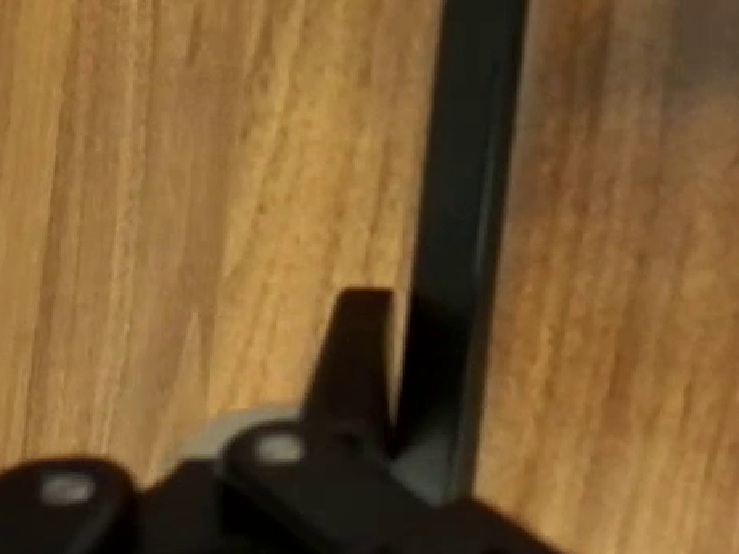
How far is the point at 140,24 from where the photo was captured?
1.369 ft

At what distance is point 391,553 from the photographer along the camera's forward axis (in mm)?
94

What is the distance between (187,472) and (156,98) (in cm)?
30.6

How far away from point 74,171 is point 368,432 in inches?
13.00

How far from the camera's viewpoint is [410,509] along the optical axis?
0.329 ft

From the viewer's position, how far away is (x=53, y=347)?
0.44 m

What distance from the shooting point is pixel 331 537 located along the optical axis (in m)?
0.10

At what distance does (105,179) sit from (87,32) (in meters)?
0.05

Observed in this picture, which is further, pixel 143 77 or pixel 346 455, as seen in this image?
pixel 143 77

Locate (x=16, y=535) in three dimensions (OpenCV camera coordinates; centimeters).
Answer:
(-3.0, 2.2, 10.5)

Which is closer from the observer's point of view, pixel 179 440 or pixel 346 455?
pixel 346 455

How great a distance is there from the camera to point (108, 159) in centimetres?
42.7

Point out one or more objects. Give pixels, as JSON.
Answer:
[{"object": "handle", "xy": [485, 45]}]

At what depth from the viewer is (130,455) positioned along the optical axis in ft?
1.38

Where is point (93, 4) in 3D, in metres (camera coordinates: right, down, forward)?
(-0.098, -0.099, 0.431)

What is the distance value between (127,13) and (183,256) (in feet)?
0.30

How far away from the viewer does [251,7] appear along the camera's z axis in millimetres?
387
